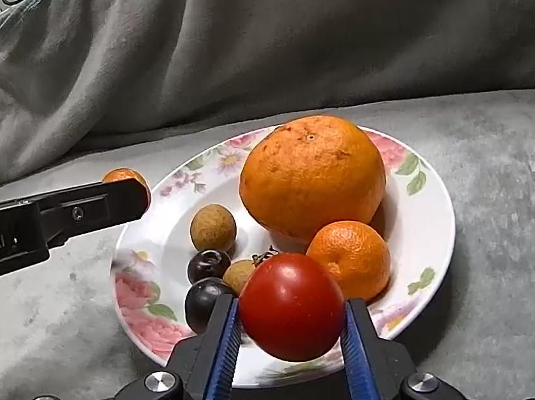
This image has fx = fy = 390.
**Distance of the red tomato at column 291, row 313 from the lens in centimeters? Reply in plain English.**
Its depth is about 10.3 cm.

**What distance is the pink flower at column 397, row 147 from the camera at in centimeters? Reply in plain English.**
Its depth is about 21.8 cm.

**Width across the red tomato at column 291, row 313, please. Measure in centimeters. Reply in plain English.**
It's about 3.2 cm across.

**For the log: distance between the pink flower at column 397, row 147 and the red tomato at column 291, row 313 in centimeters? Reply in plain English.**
Roughly 14.5 cm.

